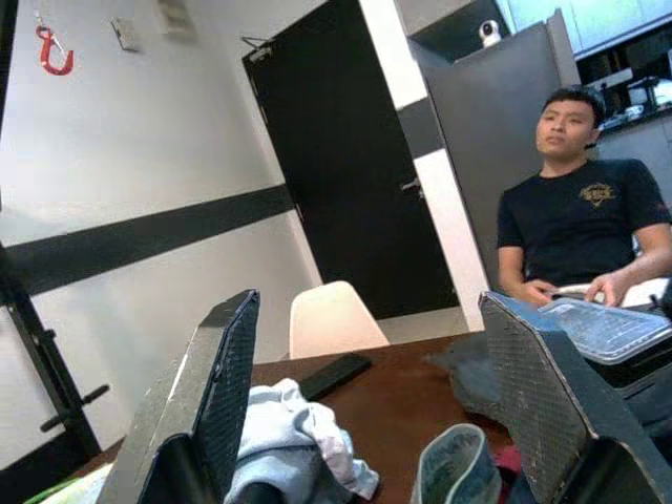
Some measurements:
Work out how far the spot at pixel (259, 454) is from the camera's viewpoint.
37.4 centimeters
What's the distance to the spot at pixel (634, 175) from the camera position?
110.4 centimeters
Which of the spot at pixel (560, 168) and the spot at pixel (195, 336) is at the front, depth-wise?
the spot at pixel (195, 336)
